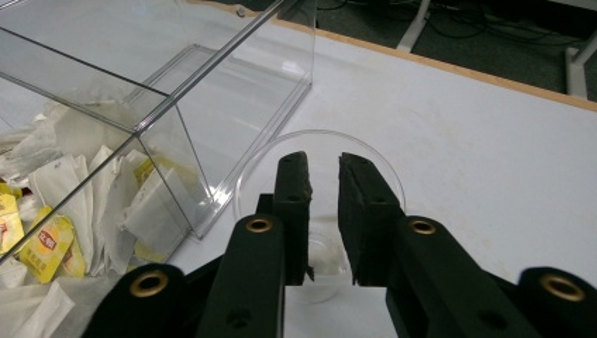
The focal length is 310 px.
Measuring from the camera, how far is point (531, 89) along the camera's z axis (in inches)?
12.62

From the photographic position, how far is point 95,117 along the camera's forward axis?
5.06 inches

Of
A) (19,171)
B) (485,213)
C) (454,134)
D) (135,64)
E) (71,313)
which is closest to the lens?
(71,313)

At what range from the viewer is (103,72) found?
151mm

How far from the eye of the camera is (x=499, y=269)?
20.4 centimetres

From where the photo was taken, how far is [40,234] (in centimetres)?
15.7

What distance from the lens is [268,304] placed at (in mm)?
49

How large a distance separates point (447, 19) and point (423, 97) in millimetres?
1674

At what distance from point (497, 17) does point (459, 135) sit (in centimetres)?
186.0

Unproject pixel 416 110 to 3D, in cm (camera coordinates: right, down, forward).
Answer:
(11.3, -5.5, 29.2)

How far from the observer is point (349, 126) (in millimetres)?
278

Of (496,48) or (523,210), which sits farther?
(496,48)

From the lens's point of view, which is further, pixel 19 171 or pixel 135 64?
pixel 135 64

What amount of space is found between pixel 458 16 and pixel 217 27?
1.798 meters

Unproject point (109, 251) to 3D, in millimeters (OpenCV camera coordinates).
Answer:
(-95, 42, 153)

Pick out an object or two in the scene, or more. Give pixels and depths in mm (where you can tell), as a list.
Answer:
- counter (456,141): 269 mm
- clear plastic cup (320,204)
- box (211,106): 168 mm

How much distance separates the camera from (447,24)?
1.610m

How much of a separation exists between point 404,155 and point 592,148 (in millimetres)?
168
